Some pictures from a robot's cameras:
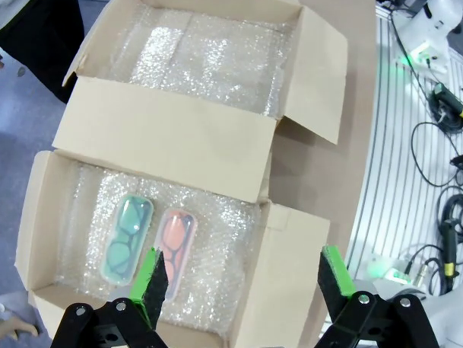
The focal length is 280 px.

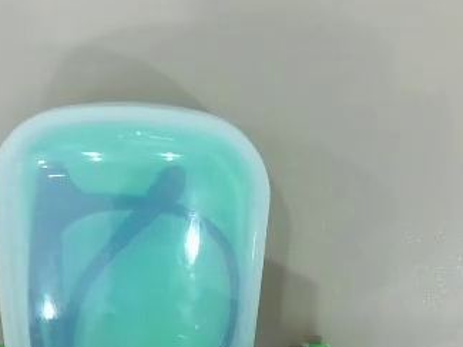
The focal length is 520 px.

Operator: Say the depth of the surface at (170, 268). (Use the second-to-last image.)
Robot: 45.4 cm
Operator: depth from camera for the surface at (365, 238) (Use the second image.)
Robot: 14.3 cm
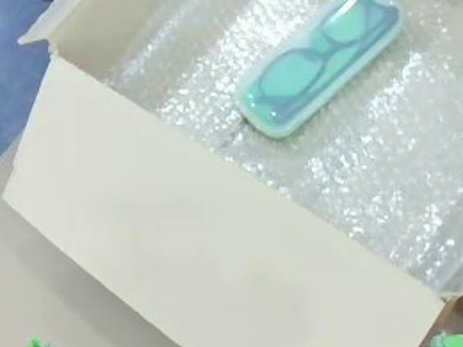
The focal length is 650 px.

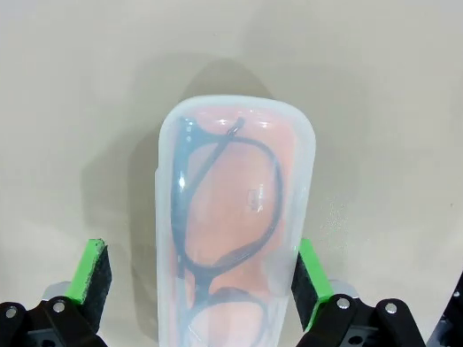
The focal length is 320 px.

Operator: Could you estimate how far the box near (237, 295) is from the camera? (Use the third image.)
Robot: 41.4 cm
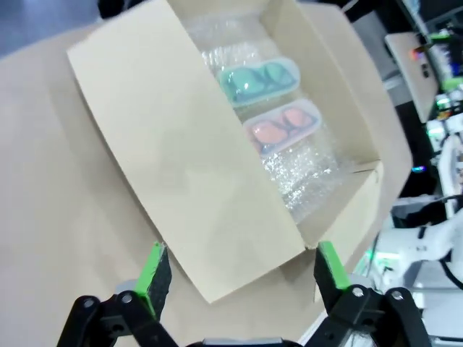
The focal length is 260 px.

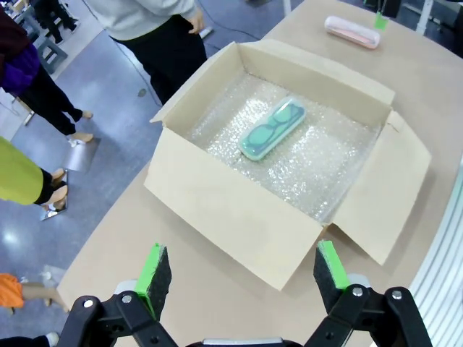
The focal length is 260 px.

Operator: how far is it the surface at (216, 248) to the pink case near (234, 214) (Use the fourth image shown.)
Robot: 1.7 cm
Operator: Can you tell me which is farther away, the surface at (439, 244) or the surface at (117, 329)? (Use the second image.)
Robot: the surface at (439, 244)
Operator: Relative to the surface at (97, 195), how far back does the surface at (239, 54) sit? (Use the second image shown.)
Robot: 2.1 cm
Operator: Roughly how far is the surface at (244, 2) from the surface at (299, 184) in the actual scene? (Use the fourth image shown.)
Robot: 8.3 cm
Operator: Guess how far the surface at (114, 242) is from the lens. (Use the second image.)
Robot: 10.9 cm
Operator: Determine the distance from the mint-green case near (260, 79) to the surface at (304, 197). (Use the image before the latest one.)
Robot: 19.9 cm
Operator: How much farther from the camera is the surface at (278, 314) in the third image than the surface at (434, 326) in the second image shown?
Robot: 25.0 cm
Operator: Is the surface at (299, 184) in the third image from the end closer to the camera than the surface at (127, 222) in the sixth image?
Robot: yes
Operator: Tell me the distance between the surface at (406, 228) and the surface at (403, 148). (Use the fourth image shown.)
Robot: 5.1 cm
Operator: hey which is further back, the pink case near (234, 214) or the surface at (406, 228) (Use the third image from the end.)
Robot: the surface at (406, 228)
